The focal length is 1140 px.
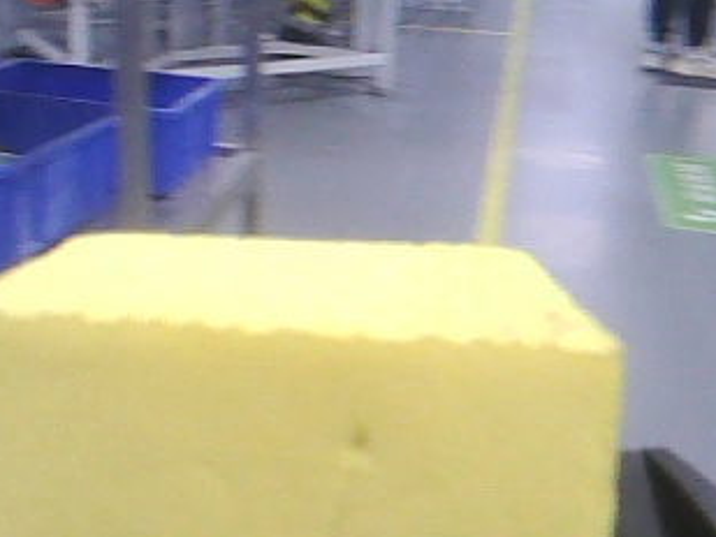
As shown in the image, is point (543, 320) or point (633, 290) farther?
point (633, 290)

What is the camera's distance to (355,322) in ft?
0.258

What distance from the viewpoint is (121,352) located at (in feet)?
0.250

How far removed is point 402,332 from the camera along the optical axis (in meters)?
0.078

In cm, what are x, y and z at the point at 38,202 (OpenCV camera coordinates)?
(-50.0, -10.3, 177.1)

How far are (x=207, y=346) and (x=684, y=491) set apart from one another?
0.152 feet

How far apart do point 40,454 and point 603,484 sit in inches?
1.54

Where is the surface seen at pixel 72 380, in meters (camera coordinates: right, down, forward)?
(-0.019, 0.008, 0.077)

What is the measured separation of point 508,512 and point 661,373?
2.361 m

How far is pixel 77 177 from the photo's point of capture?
6.214ft

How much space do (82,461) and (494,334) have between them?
0.029m

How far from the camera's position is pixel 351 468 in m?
0.079

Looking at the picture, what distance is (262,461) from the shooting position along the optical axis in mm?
78

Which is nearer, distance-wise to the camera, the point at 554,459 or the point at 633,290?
the point at 554,459

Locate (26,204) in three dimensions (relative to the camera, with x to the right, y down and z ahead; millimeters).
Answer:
(-509, -98, 1738)

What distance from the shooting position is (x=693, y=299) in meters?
2.712

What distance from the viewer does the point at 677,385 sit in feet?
7.619

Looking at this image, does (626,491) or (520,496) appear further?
(626,491)

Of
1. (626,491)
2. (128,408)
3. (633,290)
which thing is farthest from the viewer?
(633,290)

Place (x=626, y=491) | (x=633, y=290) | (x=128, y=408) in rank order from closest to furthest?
(x=128, y=408)
(x=626, y=491)
(x=633, y=290)

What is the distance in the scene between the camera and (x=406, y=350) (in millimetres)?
78

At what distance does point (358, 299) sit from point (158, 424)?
1.7 centimetres

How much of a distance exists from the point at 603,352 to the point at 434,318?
1.2 cm
